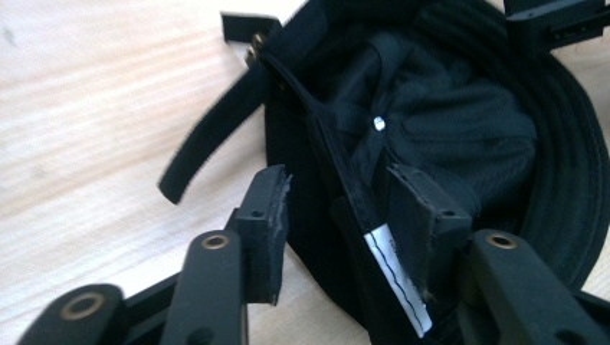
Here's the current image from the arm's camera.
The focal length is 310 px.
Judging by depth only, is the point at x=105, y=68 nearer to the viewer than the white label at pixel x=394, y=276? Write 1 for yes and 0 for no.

0

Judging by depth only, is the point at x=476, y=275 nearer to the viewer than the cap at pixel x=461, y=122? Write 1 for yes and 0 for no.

1

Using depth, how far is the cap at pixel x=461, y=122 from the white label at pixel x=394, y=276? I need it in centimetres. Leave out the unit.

12

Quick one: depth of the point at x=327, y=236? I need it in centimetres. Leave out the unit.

13

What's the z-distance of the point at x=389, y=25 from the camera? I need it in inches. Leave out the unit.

8

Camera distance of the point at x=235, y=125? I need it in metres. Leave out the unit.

0.14

